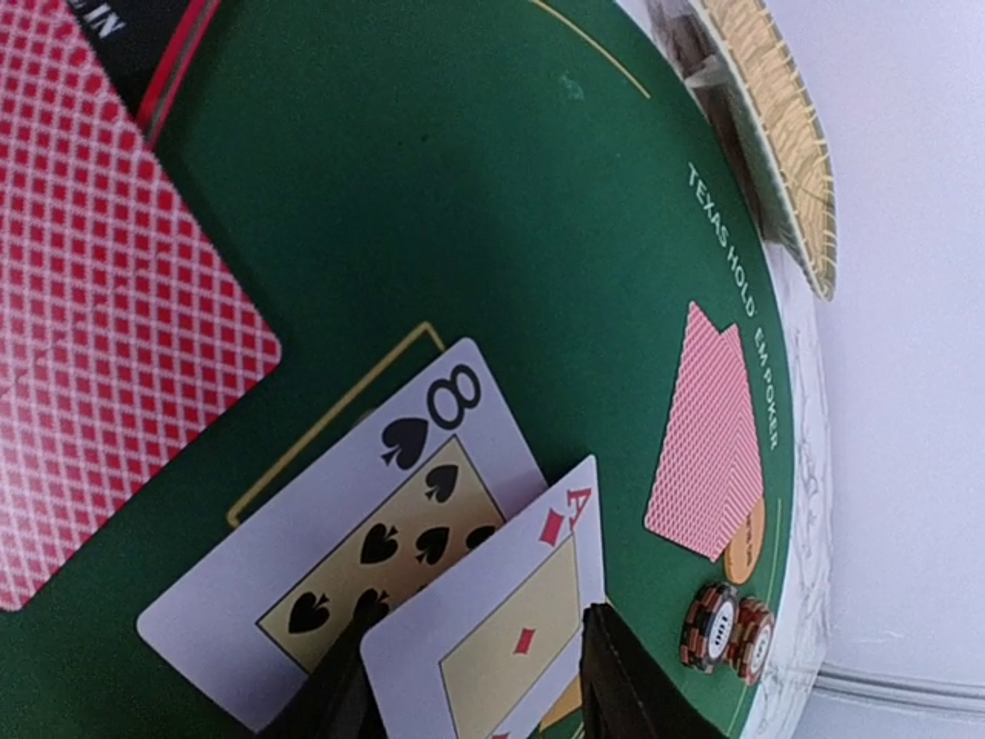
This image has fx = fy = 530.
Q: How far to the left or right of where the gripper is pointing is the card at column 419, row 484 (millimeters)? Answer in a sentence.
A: For the fingers to line up with the card at column 419, row 484, the hand should shift 13 mm left.
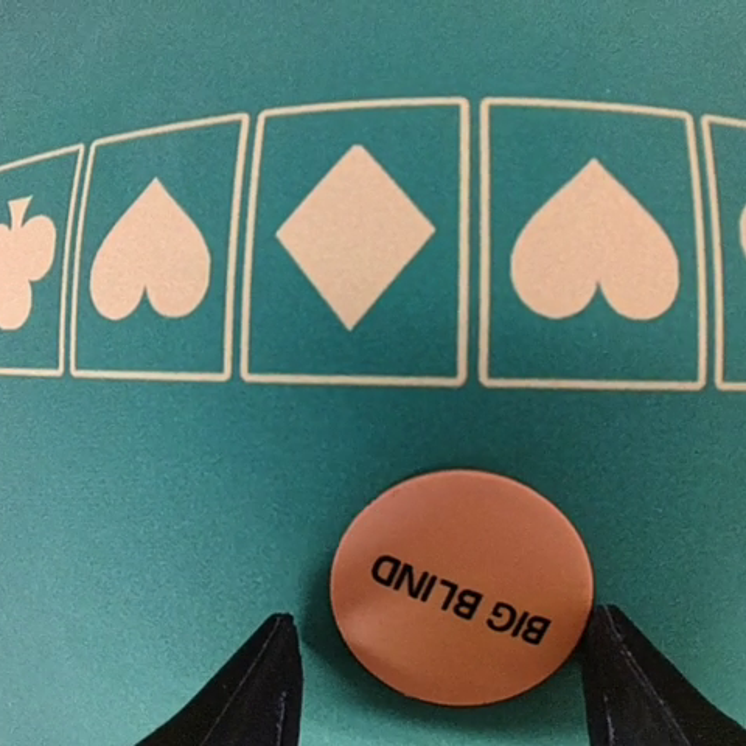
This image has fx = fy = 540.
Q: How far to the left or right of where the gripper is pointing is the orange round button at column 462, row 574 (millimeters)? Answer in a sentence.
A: For the fingers to line up with the orange round button at column 462, row 574, the hand should shift 3 mm right.
